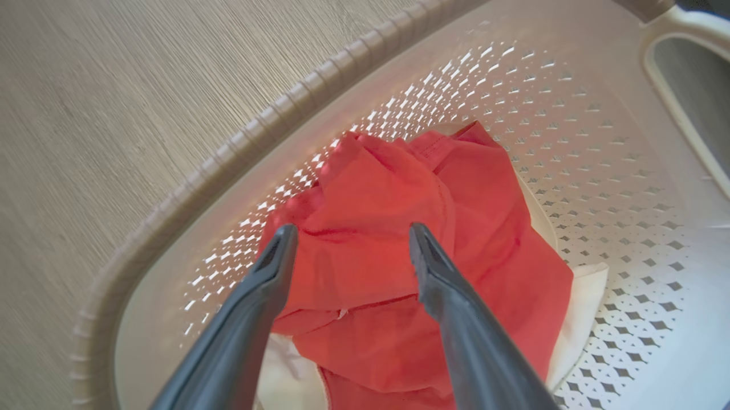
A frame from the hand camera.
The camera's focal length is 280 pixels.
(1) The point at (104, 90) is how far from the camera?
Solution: Roughly 25.7 centimeters.
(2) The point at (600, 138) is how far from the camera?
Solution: Roughly 15.9 centimeters.
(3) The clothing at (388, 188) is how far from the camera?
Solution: Roughly 14.9 centimeters.
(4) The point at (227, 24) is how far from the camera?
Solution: Roughly 26.8 centimeters.
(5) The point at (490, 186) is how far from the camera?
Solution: Roughly 20.2 centimeters.
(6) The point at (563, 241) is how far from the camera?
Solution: Roughly 23.0 centimeters.
